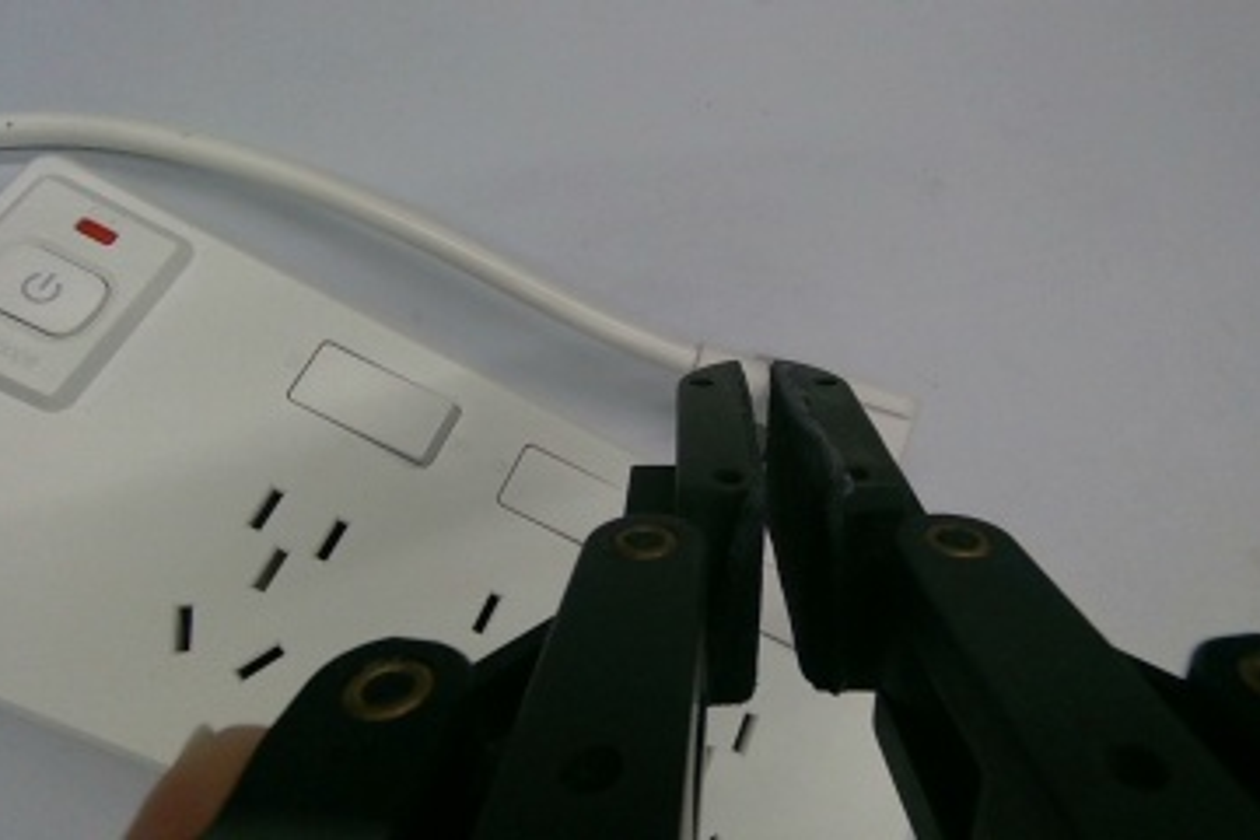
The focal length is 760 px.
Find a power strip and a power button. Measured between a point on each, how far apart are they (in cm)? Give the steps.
Power strip: at (264, 495), depth ~ 13.8 cm
Power button: at (36, 288), depth ~ 13.3 cm
Gap across the image ~ 5.3 cm
Depth gap = 13.8 - 13.3 = 0.5 cm
Total distance = sqrt(gap across the image**2 + depth gap**2) = sqrt(5.3**2 + 0.5**2) = 5.3 cm
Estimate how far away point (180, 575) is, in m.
0.130
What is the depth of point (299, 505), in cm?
13.9
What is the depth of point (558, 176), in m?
0.199
